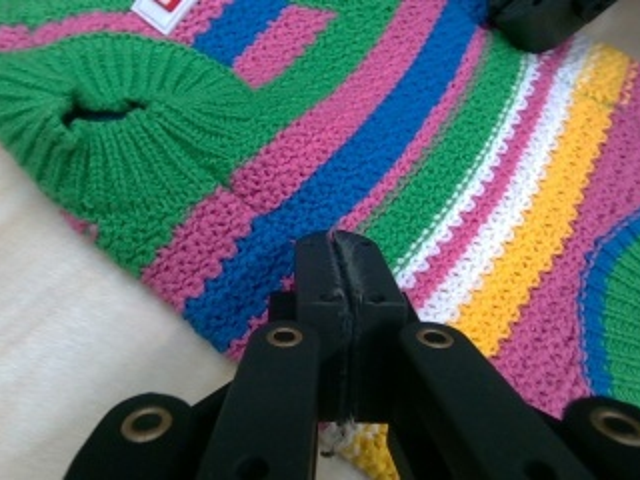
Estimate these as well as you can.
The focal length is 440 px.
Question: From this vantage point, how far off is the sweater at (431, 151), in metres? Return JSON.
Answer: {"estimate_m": 0.130}

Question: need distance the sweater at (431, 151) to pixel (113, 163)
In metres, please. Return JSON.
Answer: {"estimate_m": 0.089}

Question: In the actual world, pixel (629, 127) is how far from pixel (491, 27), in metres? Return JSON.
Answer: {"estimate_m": 0.056}

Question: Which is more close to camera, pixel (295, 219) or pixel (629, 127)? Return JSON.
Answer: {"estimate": "pixel (295, 219)"}

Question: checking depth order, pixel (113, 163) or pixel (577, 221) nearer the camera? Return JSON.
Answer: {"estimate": "pixel (113, 163)"}

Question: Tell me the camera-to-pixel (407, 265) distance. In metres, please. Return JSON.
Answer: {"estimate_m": 0.118}

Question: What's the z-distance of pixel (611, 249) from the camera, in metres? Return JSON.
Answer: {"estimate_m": 0.131}

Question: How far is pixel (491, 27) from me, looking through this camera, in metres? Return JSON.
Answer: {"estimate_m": 0.148}

